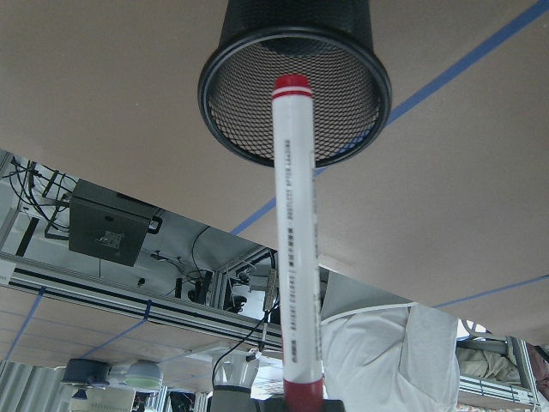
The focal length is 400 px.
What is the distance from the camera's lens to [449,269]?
1.962 feet

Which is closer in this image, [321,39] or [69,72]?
[321,39]

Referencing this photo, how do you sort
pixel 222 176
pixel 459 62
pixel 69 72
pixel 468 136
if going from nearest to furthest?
pixel 459 62 → pixel 69 72 → pixel 468 136 → pixel 222 176

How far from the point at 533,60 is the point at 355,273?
41.6 cm

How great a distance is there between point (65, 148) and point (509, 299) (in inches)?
27.92

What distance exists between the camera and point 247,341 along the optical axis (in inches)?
47.62

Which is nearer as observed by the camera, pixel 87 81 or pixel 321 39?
pixel 321 39

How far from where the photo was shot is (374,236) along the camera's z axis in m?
0.527

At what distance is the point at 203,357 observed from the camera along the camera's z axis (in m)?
1.398

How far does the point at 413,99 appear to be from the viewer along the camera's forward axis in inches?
12.67

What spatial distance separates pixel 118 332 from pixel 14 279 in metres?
0.384

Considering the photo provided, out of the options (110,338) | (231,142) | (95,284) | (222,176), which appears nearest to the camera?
(231,142)

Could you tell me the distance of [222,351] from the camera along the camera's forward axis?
4.234 feet

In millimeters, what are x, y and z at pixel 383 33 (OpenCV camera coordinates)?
(74, -120, 273)

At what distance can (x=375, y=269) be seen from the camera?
0.621 meters

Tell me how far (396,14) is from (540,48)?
10.5 cm

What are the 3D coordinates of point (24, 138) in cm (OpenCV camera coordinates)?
(-25.8, -7.1, 40.9)

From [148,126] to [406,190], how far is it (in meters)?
0.273

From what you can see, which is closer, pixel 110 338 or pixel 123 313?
pixel 123 313

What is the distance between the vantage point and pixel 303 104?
0.412 ft

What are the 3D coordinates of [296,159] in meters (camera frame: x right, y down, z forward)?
(0.007, -0.015, 0.127)

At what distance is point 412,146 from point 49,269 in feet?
3.075

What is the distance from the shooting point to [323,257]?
595mm
